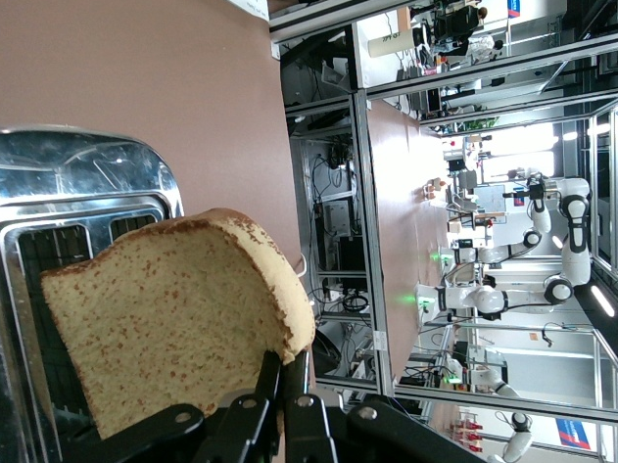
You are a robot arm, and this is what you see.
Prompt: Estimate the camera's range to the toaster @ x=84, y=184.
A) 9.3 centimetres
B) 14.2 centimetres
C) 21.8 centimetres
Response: C) 21.8 centimetres

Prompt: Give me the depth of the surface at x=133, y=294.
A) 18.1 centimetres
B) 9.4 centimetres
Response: A) 18.1 centimetres

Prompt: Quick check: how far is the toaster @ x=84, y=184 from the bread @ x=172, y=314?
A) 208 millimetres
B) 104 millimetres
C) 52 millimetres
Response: B) 104 millimetres

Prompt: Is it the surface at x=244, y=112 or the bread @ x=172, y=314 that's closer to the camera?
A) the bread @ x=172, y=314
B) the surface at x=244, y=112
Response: A) the bread @ x=172, y=314

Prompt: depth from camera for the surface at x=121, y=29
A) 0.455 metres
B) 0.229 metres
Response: A) 0.455 metres

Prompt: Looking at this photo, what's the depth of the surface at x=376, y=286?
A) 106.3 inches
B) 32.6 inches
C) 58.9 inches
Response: C) 58.9 inches

